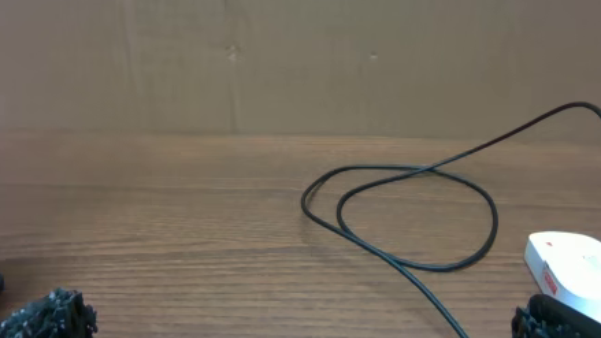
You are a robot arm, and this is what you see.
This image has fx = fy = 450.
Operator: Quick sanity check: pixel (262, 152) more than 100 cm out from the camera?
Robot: Nope
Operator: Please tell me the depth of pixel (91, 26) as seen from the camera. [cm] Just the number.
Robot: 61.1
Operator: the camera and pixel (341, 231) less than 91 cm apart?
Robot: Yep
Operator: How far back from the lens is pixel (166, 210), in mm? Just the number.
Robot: 476
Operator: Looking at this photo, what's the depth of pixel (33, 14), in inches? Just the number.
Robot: 24.2
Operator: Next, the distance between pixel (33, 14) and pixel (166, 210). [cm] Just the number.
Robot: 37.3
